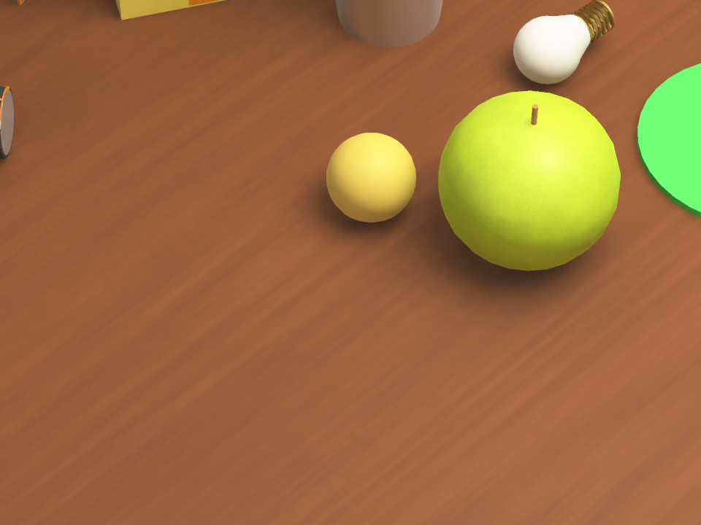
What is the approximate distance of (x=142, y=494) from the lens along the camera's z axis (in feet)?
3.09

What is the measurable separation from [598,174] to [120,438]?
0.23m

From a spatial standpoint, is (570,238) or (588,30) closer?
(570,238)

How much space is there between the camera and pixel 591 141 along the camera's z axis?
3.209 feet

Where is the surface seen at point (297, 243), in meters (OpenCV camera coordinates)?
(-0.023, -0.009, 1.028)

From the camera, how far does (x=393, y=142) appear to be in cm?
101.7

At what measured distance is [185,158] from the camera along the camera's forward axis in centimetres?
106.1

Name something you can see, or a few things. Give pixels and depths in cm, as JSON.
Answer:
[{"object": "ball", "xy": [371, 177], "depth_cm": 100.6}]

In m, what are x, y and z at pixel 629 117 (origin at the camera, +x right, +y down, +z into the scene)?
(0.130, -0.067, 1.077)

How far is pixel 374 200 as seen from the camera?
3.311 ft

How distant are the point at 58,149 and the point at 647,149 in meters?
0.27

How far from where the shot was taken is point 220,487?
3.098 ft

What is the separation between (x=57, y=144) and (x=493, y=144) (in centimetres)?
21.6

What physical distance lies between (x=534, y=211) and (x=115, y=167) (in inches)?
8.11

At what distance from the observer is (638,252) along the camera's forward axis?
1.02 m

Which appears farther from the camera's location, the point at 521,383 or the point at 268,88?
the point at 268,88

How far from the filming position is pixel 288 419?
0.97 metres
